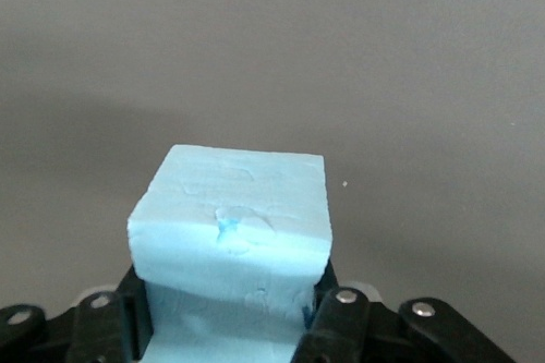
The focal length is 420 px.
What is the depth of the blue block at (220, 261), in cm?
12.2
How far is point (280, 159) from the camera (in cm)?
15.8
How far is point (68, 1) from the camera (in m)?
0.31
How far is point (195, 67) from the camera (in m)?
0.32
